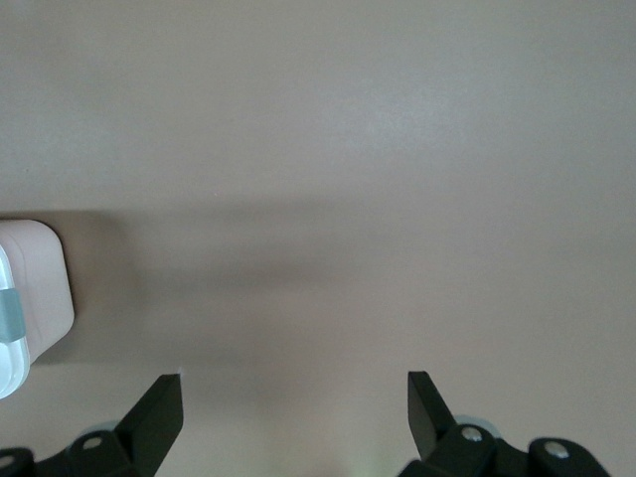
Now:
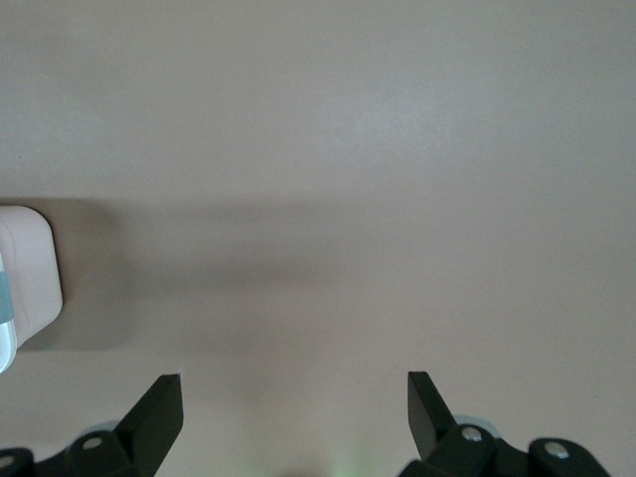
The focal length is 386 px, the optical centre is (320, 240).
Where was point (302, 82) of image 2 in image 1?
[310, 84]
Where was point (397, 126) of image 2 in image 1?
[409, 126]
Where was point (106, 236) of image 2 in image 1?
[116, 246]
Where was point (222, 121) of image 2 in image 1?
[229, 127]
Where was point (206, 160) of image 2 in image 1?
[214, 167]
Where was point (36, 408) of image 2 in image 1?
[51, 422]
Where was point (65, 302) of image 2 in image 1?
[77, 315]
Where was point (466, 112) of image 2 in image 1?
[480, 109]
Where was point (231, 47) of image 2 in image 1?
[236, 50]
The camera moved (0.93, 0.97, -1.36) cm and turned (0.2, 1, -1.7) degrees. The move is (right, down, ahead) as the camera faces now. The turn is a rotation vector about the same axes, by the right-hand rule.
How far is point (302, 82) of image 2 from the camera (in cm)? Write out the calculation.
In image 1: (310, 84)
Lens distortion: small
With the camera's turn undone = (310, 84) rotated by (-0.2, -1, 1.7) degrees = (308, 85)
Disparity in x = 308 − 302 = 6 px, too small to triangulate
Depth ≈ 54.4 cm
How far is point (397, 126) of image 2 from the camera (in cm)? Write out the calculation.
In image 1: (409, 126)
Lens distortion: small
With the camera's turn undone = (409, 126) rotated by (-0.2, -1, 1.7) degrees = (405, 130)
Disparity in x = 405 − 397 = 8 px, too small to triangulate
Depth ≈ 55.2 cm
